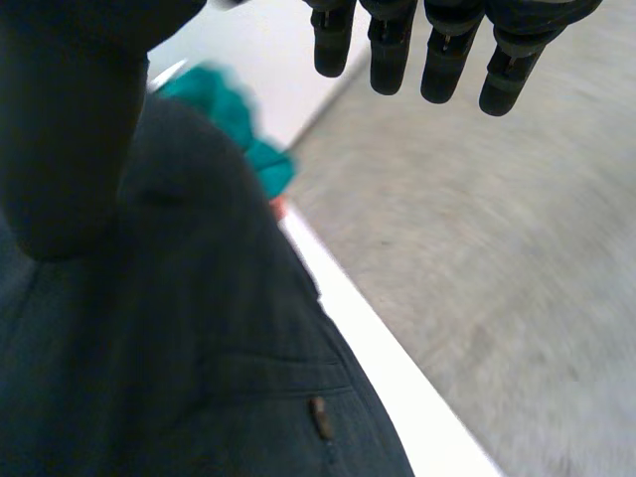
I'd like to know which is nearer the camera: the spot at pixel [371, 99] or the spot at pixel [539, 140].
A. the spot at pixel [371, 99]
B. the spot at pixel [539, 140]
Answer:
B
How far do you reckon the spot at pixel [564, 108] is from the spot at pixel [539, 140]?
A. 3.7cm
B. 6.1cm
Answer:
B
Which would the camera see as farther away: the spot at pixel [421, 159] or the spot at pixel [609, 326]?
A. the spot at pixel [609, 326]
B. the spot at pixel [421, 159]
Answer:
B
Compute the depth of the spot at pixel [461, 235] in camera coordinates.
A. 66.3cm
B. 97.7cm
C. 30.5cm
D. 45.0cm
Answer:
A
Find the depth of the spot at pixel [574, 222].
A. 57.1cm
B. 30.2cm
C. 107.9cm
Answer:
A
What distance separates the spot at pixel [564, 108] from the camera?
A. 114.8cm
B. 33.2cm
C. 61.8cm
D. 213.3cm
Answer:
C
